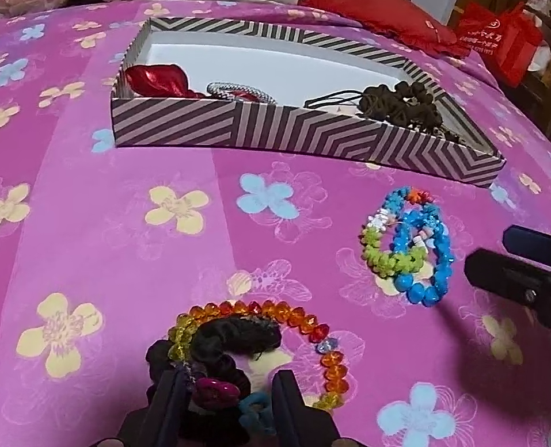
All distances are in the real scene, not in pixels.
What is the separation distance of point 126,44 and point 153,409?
399 millimetres

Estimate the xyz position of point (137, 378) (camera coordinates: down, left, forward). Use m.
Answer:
(0.060, 0.054, 0.122)

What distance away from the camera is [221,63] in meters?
0.341

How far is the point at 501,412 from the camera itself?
0.145 meters

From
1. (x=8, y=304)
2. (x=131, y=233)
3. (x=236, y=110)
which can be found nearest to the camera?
(x=8, y=304)

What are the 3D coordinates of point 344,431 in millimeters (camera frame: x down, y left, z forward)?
(83, -31, 125)

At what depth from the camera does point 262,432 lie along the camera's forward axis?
115 millimetres

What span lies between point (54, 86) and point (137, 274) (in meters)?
0.243

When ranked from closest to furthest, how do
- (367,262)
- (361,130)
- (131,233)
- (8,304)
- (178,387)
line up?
(178,387)
(8,304)
(131,233)
(367,262)
(361,130)

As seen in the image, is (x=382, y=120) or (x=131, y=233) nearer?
(x=131, y=233)

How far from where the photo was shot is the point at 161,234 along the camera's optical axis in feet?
0.571

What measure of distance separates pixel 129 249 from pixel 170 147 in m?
0.089

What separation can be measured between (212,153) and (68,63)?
0.230m

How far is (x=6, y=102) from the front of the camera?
0.805 ft

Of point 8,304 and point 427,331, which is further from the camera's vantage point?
point 427,331

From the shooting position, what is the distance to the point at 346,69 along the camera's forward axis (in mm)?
408

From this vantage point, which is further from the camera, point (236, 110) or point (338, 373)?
point (236, 110)

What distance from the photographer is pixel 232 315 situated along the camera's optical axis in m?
0.141

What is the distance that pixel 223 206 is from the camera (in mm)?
197

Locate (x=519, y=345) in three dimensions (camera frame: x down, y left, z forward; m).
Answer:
(0.068, -0.162, 0.181)

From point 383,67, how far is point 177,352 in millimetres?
443

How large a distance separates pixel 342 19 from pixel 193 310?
0.691 m

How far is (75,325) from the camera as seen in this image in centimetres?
13.0
